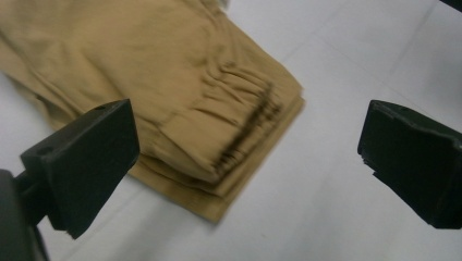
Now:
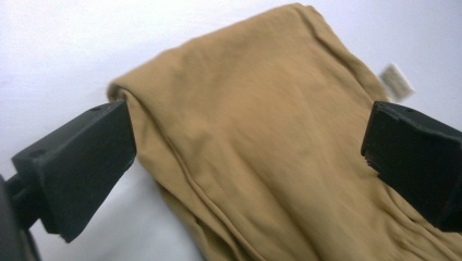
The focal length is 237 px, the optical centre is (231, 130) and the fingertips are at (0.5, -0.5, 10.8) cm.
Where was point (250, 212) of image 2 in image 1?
[83, 88]
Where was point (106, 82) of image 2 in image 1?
out of view
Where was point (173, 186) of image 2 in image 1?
[14, 72]
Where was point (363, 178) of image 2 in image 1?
[197, 67]
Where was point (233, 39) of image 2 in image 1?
out of view
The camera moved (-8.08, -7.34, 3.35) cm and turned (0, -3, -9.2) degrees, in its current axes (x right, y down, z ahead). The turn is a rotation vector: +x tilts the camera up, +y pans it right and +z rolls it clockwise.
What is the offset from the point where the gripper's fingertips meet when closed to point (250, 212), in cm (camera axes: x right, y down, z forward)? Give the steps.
Same point in image 1: (83, 88)
Lens distortion: small
Corrected for the turn = (83, 88) rotated by (0, 3, 9.2) degrees = (108, 68)
Shift in y = 68 − 212 = -144 px
Pixels from centre = 68 − 130 = -62 px
Depth = (focal length × move down − pixels from centre × move ahead) / shift = (237 × (-7.34) − (-62) × 3.35) / (-144) = (-1739.58 − (-207.7)) / (-144) = -1531.88 / (-144) = 10.6 cm
Right of the camera = (x − centre x) × depth / focal length = (250 − 231) × 10.6 / 237 = 0.8 cm
Down from the camera = (y − centre y) × depth / focal length = (212 − 130) × 10.6 / 237 = 3.7 cm
From the fingertips = (right, down, depth) − fingertips = (0.8, 3.7, 10.6) − (0.5, -0.5, 10.8) = (0.3, 4.2, -0.2) cm
Would the fingertips close on that exact spot? no
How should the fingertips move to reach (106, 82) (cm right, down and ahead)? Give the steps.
Same point in image 1: out of view, so can't triangulate
Depth ≈ 15.8 cm
Right of the camera = (x − centre x) × depth / focal length = (106 − 231) × 15.8 / 237 = -8.3 cm
Down from the camera = (y − centre y) × depth / focal length = (82 − 130) × 15.8 / 237 = -3.2 cm
From the fingertips = (right, down, depth) − fingertips = (-8.3, -3.2, 15.8) − (0.5, -0.5, 10.8) = (-8.8, -2.7, 5.0) cm
Would the fingertips close on that exact spot? no
